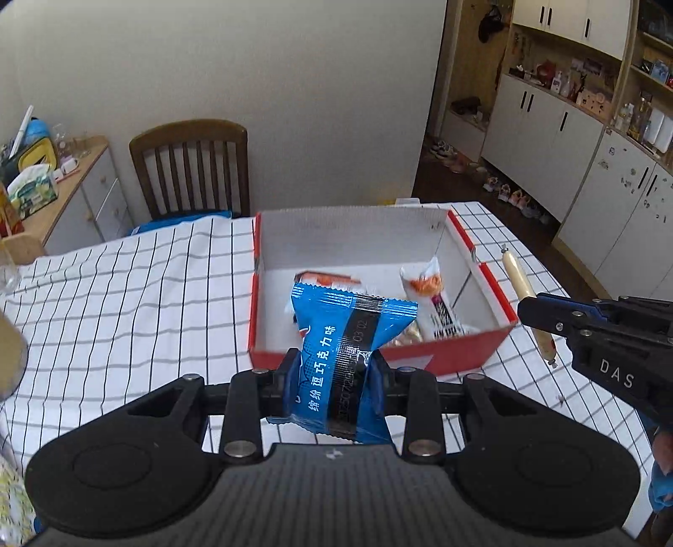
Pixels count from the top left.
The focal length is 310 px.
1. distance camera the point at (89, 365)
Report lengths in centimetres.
About 32.4 cm.
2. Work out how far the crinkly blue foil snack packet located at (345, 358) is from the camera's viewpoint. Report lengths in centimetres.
About 13.4 cm.
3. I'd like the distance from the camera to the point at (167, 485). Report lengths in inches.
About 1.7 in.
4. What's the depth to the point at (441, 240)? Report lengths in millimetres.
About 463 mm.
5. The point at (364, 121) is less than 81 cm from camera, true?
No.
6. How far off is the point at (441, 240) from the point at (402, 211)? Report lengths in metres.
About 0.087 m.
